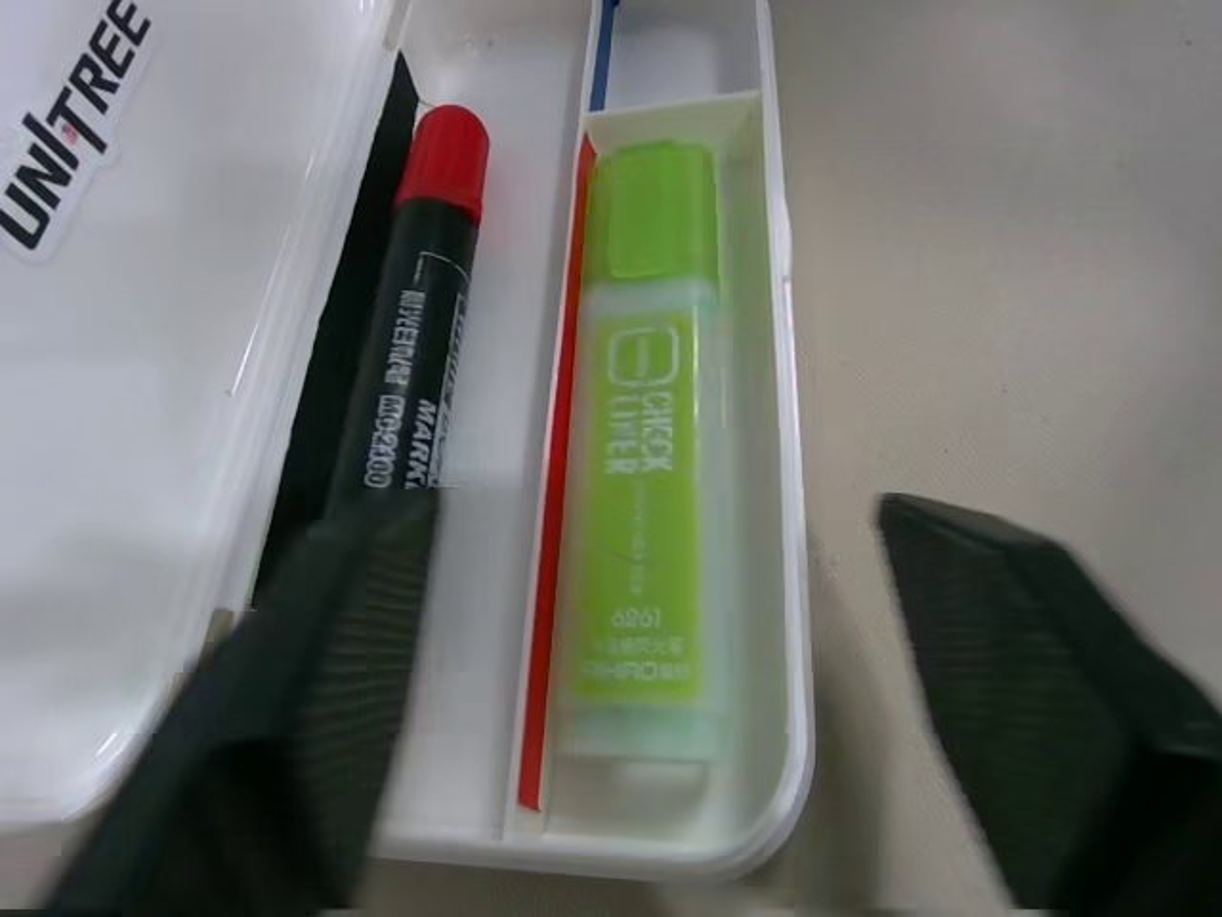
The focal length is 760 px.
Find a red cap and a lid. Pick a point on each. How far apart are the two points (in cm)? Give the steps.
Red cap: pixel (447, 163), depth: about 14.2 cm
Lid: pixel (652, 230), depth: about 13.2 cm
Difference in the image plane: about 4.1 cm
Depth difference = 14.2 - 13.2 = 1.0 cm
Straight-line distance = sqrt(difference in the image plane^2 + depth difference^2) = sqrt(4.1^2 + 1.0^2) = 4.2 cm
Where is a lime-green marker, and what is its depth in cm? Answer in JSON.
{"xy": [642, 663], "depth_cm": 10.0}
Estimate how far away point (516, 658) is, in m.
0.112
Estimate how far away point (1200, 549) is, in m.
0.108
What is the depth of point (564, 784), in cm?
10.2
